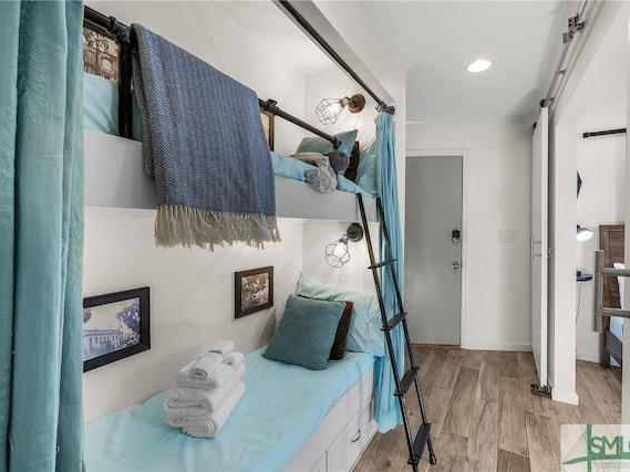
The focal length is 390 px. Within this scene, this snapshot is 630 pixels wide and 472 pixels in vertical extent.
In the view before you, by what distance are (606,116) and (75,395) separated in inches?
183

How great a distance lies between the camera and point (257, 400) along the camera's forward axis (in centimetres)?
179

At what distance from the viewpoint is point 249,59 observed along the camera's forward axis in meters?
2.53

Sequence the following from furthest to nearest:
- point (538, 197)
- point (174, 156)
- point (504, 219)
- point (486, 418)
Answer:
point (504, 219) > point (538, 197) > point (486, 418) > point (174, 156)

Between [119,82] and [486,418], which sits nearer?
[119,82]

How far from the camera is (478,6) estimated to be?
2.13 metres

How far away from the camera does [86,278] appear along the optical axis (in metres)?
1.59

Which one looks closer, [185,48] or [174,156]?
[174,156]

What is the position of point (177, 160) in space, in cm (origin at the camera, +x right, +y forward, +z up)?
(-34, 98, 19)

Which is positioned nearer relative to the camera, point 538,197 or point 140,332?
point 140,332

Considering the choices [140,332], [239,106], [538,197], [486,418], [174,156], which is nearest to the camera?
[174,156]

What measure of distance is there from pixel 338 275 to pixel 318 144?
3.15ft

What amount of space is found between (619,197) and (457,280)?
169cm

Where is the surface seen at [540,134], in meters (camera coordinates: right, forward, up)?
(1.80, 3.08, 0.81)

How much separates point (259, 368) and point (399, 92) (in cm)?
205

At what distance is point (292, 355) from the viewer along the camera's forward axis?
226cm

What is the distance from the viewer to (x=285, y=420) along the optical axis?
1.59 metres

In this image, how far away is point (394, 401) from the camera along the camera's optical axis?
2.44 m

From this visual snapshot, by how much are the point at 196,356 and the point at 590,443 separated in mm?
2363

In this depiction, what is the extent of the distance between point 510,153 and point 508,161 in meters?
0.10

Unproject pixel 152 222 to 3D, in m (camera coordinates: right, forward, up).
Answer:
(-0.79, 1.90, 0.06)

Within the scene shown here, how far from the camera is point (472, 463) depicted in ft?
7.12

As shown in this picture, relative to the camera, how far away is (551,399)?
2976mm
